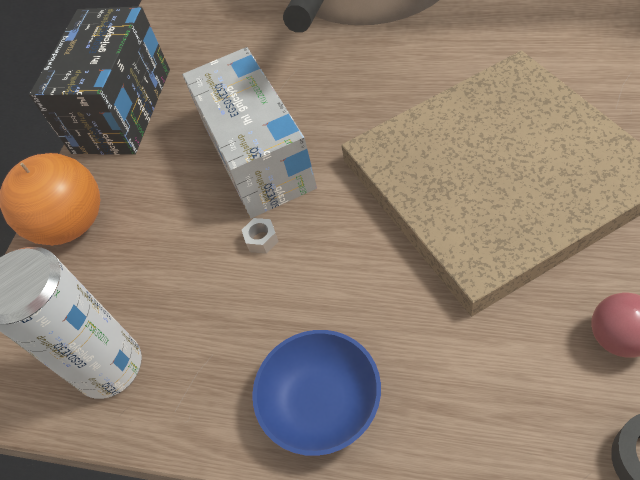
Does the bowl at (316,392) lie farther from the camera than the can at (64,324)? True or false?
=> true
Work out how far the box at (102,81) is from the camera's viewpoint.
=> ~0.543 m
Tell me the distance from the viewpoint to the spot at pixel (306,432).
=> ~0.418 m
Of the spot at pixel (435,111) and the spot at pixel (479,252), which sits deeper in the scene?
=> the spot at pixel (435,111)
